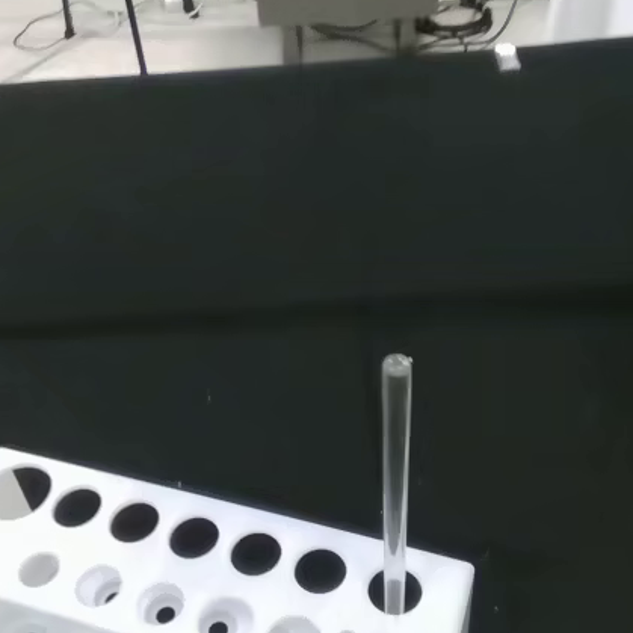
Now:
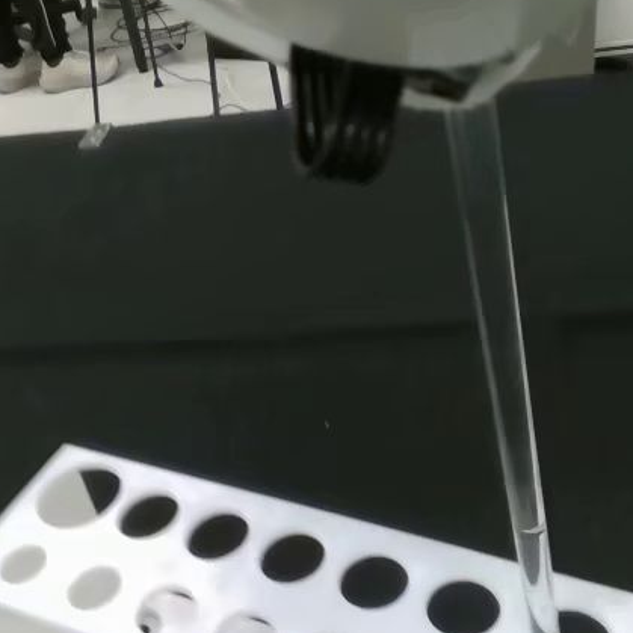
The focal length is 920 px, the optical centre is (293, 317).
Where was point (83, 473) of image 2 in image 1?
[15, 471]
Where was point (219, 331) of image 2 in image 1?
[108, 310]
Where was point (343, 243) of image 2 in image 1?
[214, 222]
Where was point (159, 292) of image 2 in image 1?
[48, 269]
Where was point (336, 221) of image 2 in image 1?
[207, 198]
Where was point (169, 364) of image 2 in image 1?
[65, 343]
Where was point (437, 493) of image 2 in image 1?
[299, 456]
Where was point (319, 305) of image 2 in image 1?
[196, 285]
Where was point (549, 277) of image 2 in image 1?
[389, 259]
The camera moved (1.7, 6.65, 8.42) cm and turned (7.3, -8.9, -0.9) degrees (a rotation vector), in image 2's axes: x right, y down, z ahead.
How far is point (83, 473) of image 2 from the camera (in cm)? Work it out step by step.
In image 1: (15, 471)
Lens distortion: small
Corrected for the turn = (15, 471) rotated by (-7.3, 8.9, 0.9) degrees = (156, 584)
Parallax in y = 584 - 473 = 111 px
Pixels from centre = 584 - 317 = 267 px
Depth = (focal length * move down - pixels from centre * move ahead) / parallax = (920 * 6.65 - 267 * 8.42) / 111 = (6118 - 2248.14) / 111 = 3869.86 / 111 = 34.9 cm
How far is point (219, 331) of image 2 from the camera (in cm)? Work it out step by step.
In image 1: (108, 310)
Lens distortion: small
Corrected for the turn = (108, 310) rotated by (-7.3, 8.9, 0.9) degrees = (252, 425)
Parallax in y = 425 - 331 = 94 px
Pixels from centre = 425 - 317 = 108 px
Depth = (focal length * move down - pixels from centre * move ahead) / parallax = (920 * 6.65 - 108 * 8.42) / 94 = (6118 - 909.36) / 94 = 5208.64 / 94 = 55.4 cm
